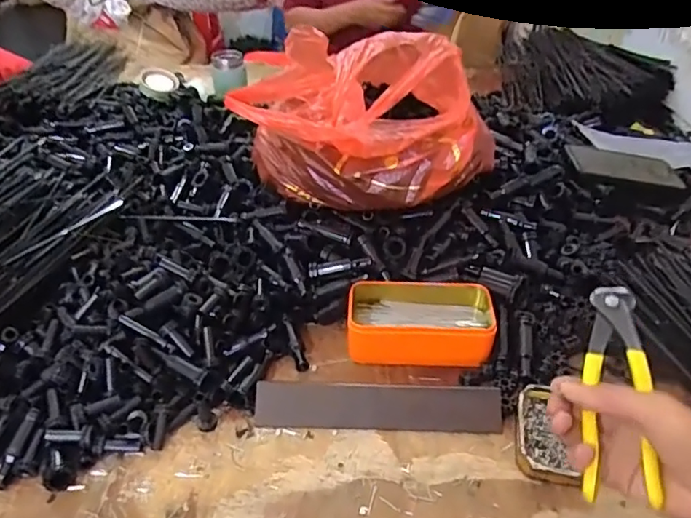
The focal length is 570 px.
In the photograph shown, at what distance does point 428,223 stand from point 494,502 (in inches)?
12.05

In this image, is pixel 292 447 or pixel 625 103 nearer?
pixel 292 447

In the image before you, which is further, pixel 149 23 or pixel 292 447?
pixel 149 23

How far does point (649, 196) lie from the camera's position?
30.52 inches

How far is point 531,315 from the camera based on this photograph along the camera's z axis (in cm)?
57.7

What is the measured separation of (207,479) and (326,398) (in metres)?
0.12

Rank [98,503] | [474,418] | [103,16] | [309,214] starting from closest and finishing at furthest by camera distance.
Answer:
[98,503], [474,418], [309,214], [103,16]

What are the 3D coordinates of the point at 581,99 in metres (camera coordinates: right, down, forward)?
(0.401, -0.272, 0.970)

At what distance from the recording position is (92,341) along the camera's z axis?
537mm

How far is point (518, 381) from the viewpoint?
52.7 cm

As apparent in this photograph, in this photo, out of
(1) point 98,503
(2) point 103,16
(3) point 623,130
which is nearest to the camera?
(1) point 98,503

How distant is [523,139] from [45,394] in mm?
649

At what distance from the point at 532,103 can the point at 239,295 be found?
2.340 ft

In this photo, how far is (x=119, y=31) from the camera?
2064 millimetres

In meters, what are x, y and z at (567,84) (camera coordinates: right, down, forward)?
(0.392, -0.308, 1.007)

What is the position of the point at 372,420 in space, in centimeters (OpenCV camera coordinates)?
(2.4, 14.4, 50.8)

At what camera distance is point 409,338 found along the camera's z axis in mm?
551

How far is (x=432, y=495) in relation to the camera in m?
0.46

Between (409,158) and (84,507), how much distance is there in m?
0.42

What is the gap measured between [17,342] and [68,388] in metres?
0.07

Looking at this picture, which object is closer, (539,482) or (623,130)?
(539,482)

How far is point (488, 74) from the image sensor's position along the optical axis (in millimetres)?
1200

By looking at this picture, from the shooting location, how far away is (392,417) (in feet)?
1.66
